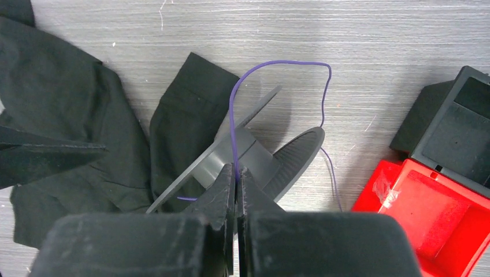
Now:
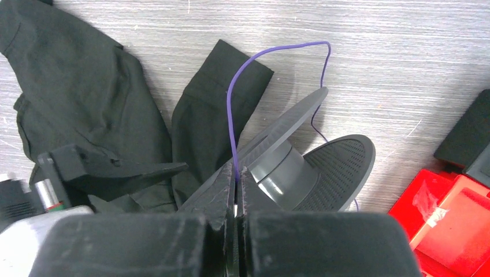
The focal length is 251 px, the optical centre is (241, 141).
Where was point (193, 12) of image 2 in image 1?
[166, 29]
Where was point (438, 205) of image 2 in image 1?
[391, 187]
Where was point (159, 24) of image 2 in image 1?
[135, 41]
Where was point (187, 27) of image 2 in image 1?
[161, 43]
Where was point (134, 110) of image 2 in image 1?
[113, 120]
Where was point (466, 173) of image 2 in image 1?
[411, 157]
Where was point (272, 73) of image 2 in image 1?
[238, 79]
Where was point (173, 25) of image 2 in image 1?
[148, 41]
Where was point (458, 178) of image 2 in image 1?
[405, 162]
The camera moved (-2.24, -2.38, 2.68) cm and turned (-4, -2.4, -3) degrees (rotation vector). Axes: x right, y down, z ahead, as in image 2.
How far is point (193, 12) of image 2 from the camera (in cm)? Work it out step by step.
Match in image 1: (166, 29)
Lens distortion: small
With the camera's turn undone = (166, 29) rotated by (4, 2.4, 3) degrees = (181, 5)
Parallax in x = 181 − 193 = -12 px
Pixels from centre = 181 − 241 = -60 px
Depth = (focal length × move right − pixels from centre × move ahead) ÷ parallax = (251 × (-2.24) − (-60) × 2.68) ÷ (-12) = (-562.24 − (-160.8)) ÷ (-12) = -401.44 ÷ (-12) = 33.5 cm
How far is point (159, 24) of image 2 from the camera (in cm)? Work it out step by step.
Match in image 1: (135, 41)
Lens distortion: small
With the camera's turn undone = (135, 41) rotated by (4, 2.4, 3) degrees = (150, 17)
Parallax in x = 150 − 159 = -9 px, too small to triangulate
Depth ≈ 34.9 cm
